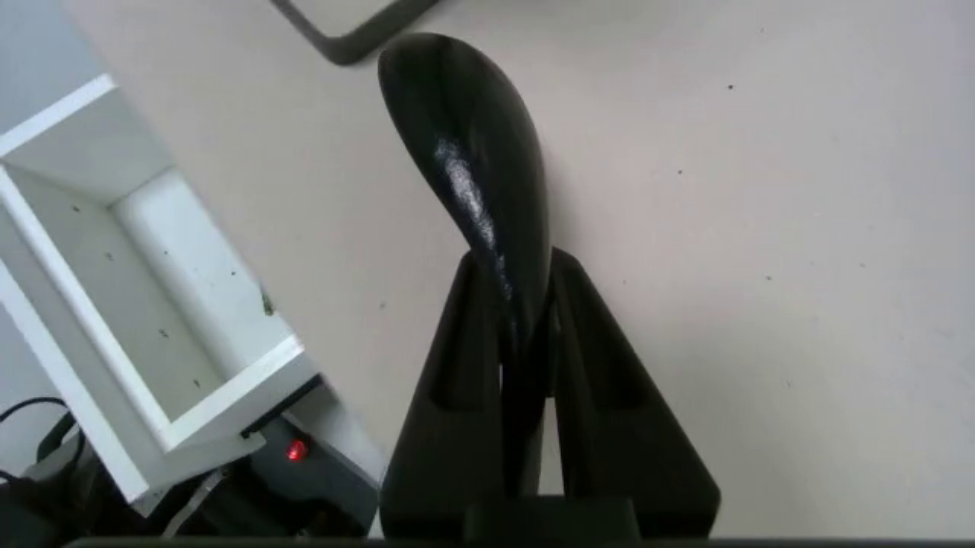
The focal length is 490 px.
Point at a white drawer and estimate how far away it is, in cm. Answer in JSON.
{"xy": [171, 360], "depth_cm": 49.1}
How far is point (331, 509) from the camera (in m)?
0.66
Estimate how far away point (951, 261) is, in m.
0.16
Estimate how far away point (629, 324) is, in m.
0.15
